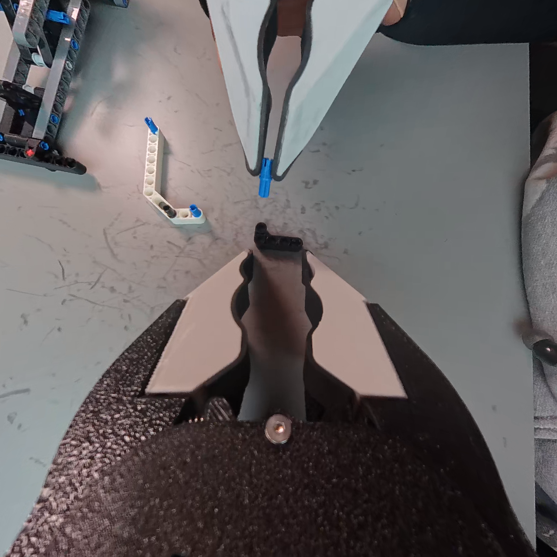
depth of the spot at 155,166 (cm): 16
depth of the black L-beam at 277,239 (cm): 15
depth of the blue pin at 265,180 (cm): 10
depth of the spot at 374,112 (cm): 18
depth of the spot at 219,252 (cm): 16
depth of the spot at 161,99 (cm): 18
